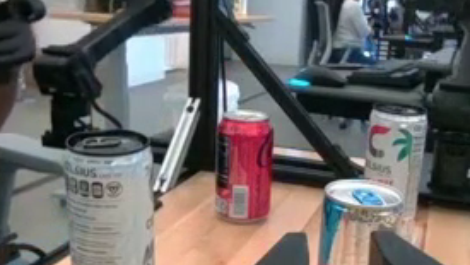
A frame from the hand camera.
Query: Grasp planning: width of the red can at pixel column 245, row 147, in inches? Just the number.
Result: 2.3
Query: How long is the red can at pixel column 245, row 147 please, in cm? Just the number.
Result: 12.4
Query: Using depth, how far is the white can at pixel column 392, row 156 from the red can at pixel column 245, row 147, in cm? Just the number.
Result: 16.0
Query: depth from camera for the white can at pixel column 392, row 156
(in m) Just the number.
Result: 0.538
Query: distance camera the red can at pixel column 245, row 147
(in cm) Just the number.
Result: 60.0
